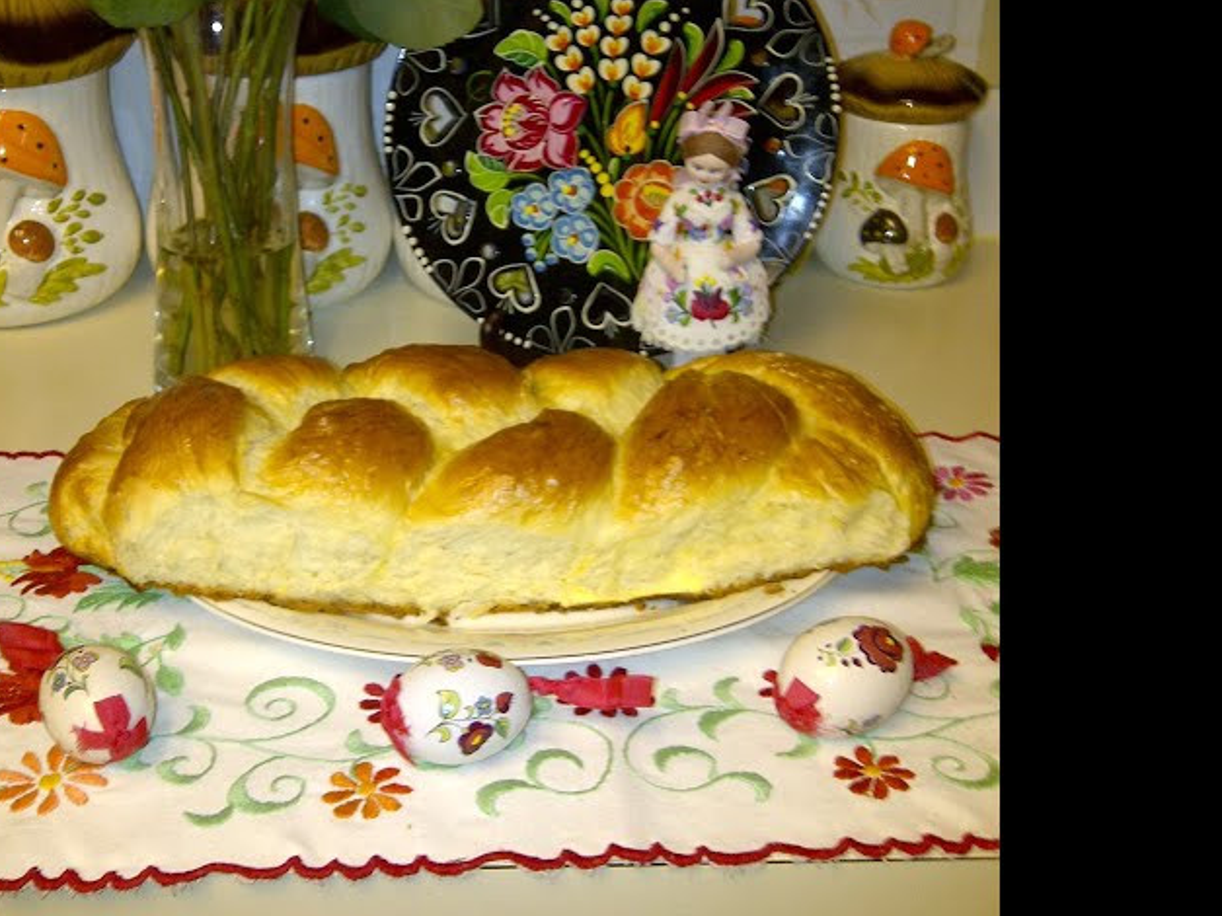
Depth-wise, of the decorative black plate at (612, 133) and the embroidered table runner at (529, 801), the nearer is the embroidered table runner.
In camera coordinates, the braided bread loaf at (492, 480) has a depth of 81.2 cm.
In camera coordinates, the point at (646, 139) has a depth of 112.7 cm.
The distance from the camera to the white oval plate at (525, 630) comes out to 81.9 cm.
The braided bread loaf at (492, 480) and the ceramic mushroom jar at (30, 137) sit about 43.0 cm from each other.
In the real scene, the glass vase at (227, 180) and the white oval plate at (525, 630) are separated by 28.4 cm, point to point.
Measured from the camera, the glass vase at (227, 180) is 95.6 cm away.
